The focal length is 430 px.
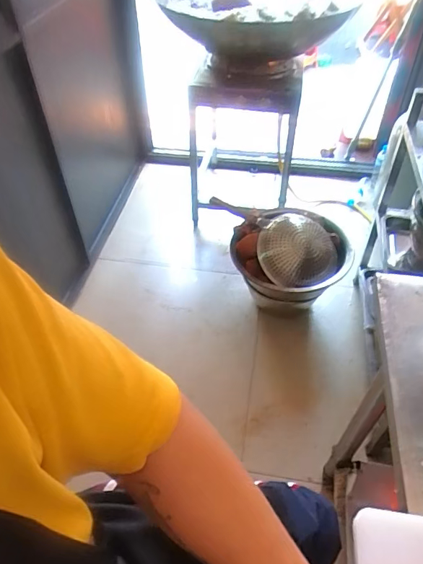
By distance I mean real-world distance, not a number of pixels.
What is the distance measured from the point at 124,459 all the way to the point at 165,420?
0.134 ft

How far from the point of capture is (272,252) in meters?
1.48

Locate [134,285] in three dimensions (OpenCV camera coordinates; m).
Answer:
(-0.320, 0.014, 1.798)

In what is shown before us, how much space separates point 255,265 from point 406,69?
1347 millimetres

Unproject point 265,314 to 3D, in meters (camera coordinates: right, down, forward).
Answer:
(0.197, 0.119, 1.560)

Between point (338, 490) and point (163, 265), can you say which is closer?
point (338, 490)

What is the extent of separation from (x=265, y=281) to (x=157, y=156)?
1.12m

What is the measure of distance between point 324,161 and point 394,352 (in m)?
1.77

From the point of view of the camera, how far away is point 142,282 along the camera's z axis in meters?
1.80

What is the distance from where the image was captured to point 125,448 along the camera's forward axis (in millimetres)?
318

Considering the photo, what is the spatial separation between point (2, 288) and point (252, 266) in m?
1.23

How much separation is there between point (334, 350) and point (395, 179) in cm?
62.0

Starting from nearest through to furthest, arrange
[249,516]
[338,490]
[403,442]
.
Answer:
[249,516]
[403,442]
[338,490]

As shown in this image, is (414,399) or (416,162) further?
(416,162)

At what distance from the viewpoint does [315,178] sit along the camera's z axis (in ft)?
7.15

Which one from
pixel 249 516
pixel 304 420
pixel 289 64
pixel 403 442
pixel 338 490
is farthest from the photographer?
pixel 289 64

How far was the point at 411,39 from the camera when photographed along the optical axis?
6.236ft

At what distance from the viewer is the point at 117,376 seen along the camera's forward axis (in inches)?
12.27

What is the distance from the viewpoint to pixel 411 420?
1.801 feet

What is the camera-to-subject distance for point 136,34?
1484mm

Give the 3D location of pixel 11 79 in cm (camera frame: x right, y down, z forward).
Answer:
(-53.2, -54.0, 115.1)

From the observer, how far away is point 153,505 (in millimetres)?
352
